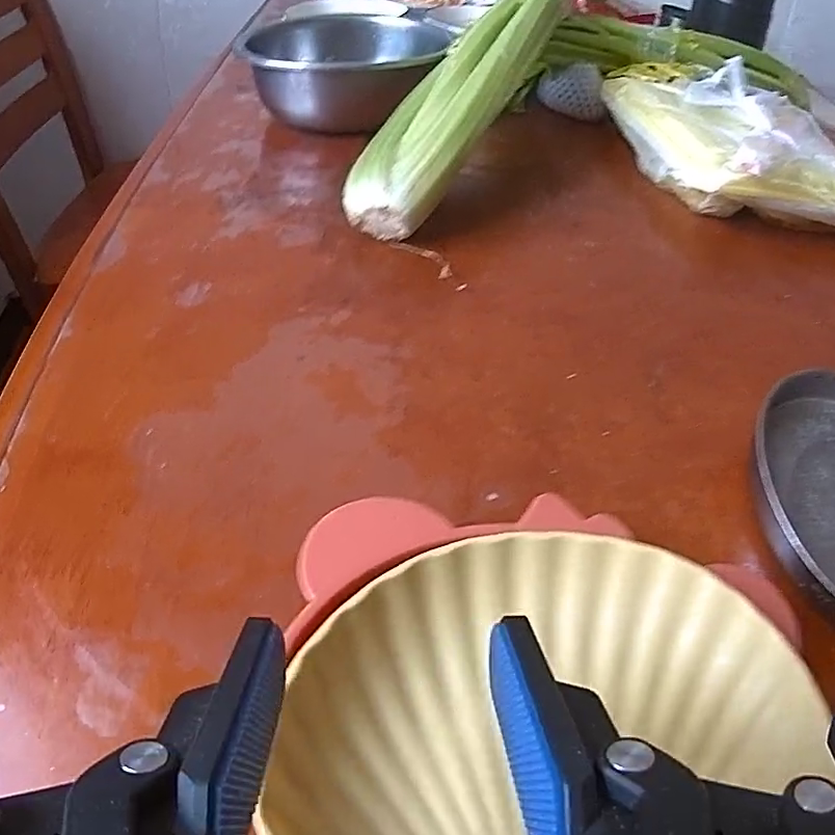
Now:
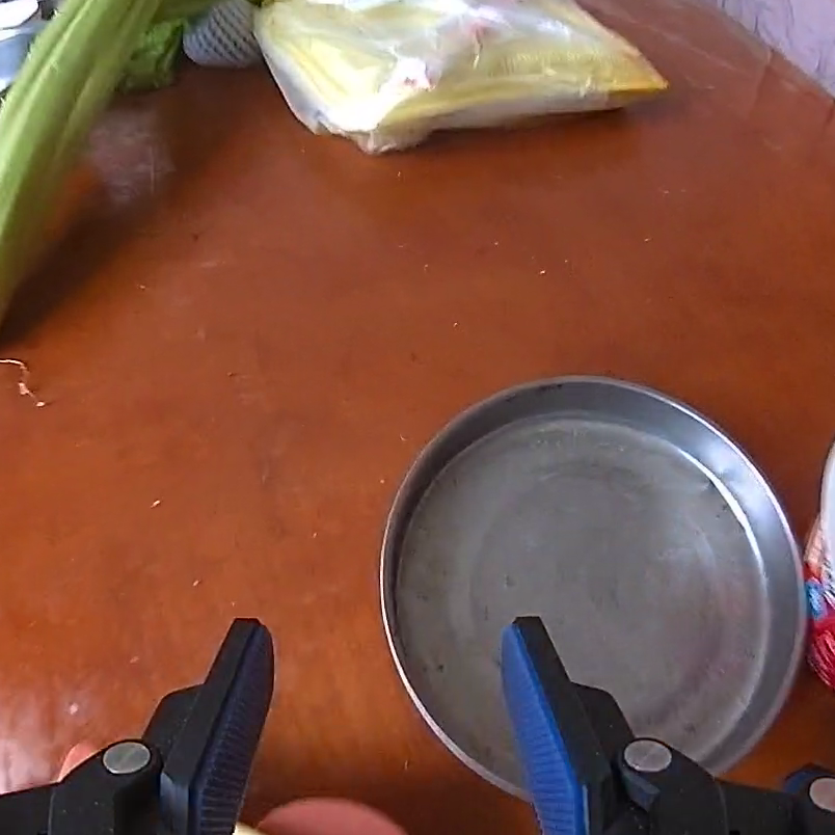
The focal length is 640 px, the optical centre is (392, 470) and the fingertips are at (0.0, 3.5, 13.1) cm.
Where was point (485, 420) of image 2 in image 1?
[804, 386]
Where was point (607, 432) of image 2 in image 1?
out of view
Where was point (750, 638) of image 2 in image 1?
out of view
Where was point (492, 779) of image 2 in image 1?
[830, 587]
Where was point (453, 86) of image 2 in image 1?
[769, 180]
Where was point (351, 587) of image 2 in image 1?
[715, 467]
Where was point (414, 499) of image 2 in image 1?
[770, 414]
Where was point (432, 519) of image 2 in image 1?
[773, 435]
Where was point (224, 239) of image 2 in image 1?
[596, 231]
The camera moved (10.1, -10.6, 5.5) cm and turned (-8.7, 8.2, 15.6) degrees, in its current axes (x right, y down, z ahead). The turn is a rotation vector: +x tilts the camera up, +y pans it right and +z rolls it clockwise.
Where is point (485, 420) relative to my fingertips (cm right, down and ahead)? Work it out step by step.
Same point in image 1: (804, 386)
Lens distortion: too large to triangulate
Depth by eye ~ 20.4 cm
Right of the camera = (x - centre x) * depth / focal length = (485 - 392) * 20.4 / 640 = 3.0 cm
Down from the camera = (y - centre y) * depth / focal length = (420 - 470) * 20.4 / 640 = -1.6 cm
From the fingertips = (right, down, depth) - fingertips = (3.0, -1.6, 20.4) - (0.0, 3.5, 13.1) = (3.0, -5.1, 7.3) cm
Between the fingers? no
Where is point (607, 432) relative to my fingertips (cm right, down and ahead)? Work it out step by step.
Same point in image 1: out of view, so can't triangulate
Depth by eye ~ 21.6 cm
Right of the camera ~ 7.6 cm
Down from the camera ~ -1.3 cm
From the fingertips = (right, down, depth) - fingertips = (7.6, -1.3, 21.6) - (0.0, 3.5, 13.1) = (7.6, -4.8, 8.5) cm
Between the fingers? no
